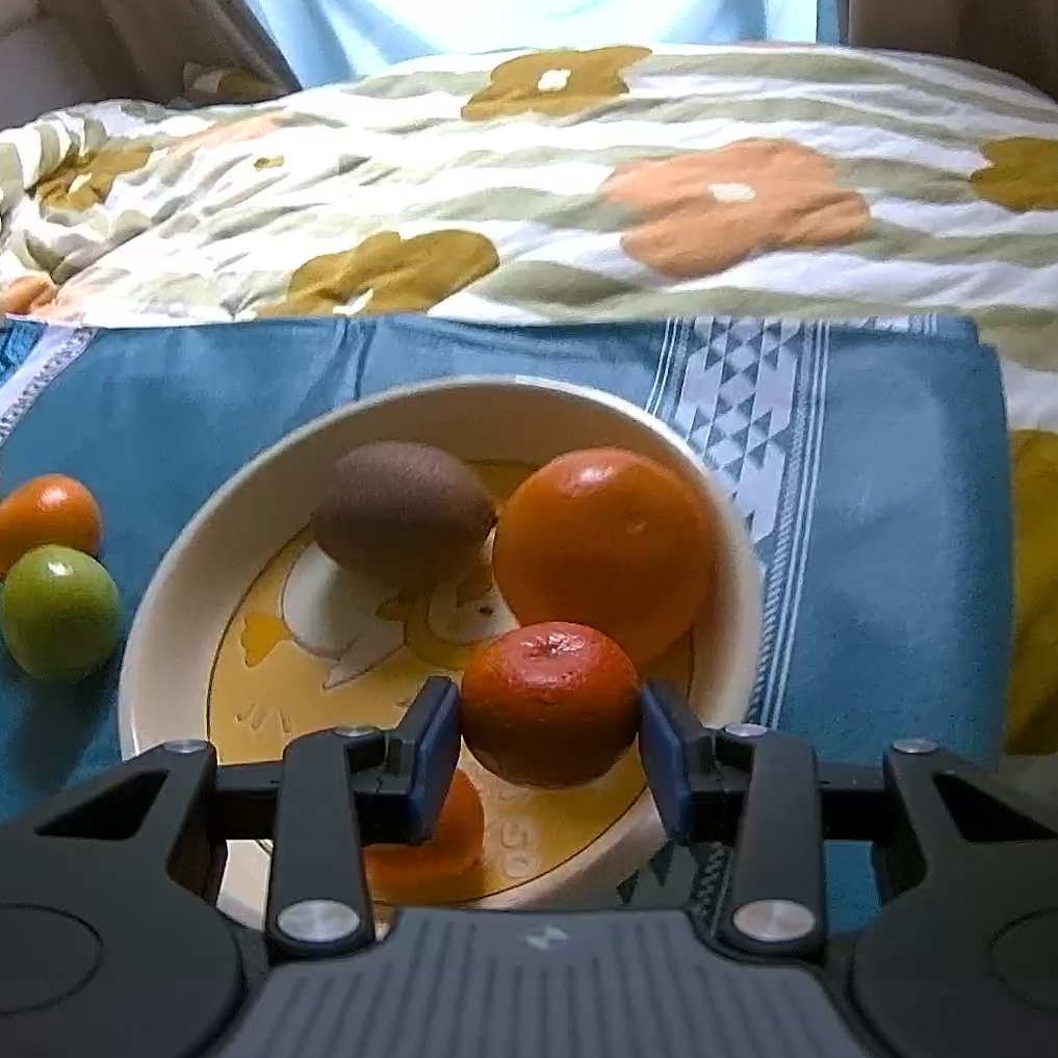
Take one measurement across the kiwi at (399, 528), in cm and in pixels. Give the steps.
True size: about 4.8 cm
Edge pixels: (379, 579), (432, 446)
Apparent size = sqrt((432 - 379)^2 + (579 - 446)^2) = 143 px
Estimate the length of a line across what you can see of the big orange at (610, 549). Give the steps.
True size: about 6.3 cm
Edge pixels: (501, 510), (711, 586)
Apparent size = sqrt((711 - 501)^2 + (586 - 510)^2) = 223 px
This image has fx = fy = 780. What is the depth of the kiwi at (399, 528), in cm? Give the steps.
Depth = focal length * true size / apparent size = 780 * 4.8 / 143 = 26.2 cm
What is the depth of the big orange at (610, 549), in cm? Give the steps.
Depth = focal length * true size / apparent size = 780 * 6.3 / 223 = 22.0 cm
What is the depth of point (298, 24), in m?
1.479
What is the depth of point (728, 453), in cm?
28.7
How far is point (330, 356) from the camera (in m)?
0.376
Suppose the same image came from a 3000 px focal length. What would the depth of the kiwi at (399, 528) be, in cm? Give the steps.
Depth = focal length * true size / apparent size = 3000 * 4.8 / 143 = 100.7 cm
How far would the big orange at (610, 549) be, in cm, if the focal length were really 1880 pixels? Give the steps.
Depth = focal length * true size / apparent size = 1880 * 6.3 / 223 = 53.1 cm
